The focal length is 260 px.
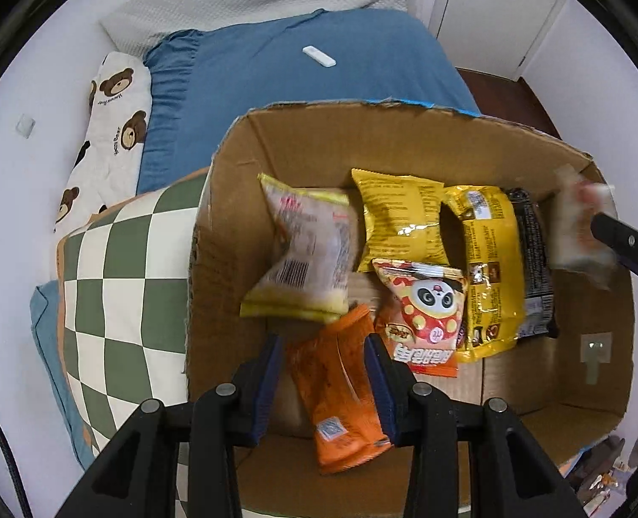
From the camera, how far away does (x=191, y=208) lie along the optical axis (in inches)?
9.81

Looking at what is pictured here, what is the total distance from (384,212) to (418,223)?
2.9 centimetres

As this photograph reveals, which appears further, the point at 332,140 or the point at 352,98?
the point at 352,98

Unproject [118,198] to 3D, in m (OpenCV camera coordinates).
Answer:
(-0.644, -0.204, 0.636)

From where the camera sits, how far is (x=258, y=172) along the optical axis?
19.7 cm

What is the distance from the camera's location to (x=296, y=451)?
0.531 ft

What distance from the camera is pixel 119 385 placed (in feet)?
0.72

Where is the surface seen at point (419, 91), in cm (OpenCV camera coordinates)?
(32.6, -55.5, 67.5)

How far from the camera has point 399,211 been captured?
7.66 inches

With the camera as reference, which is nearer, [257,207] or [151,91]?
[257,207]

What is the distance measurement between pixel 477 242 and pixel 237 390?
20.2 centimetres

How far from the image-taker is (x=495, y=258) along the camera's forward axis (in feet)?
0.59

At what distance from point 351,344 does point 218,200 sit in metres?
0.13

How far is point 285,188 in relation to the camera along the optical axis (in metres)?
0.19

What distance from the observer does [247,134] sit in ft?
0.56

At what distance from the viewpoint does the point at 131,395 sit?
0.22 metres

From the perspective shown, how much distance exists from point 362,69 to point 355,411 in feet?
3.12

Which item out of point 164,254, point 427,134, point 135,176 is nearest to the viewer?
point 427,134

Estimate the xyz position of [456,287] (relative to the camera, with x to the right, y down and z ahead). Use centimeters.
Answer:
(10.8, 2.2, 18.3)

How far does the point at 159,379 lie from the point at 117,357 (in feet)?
0.24

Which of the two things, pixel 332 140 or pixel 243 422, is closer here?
pixel 243 422

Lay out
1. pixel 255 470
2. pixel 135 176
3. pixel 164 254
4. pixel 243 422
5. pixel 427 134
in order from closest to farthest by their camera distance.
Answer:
pixel 243 422 → pixel 255 470 → pixel 427 134 → pixel 164 254 → pixel 135 176

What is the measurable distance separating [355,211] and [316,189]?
0.150ft
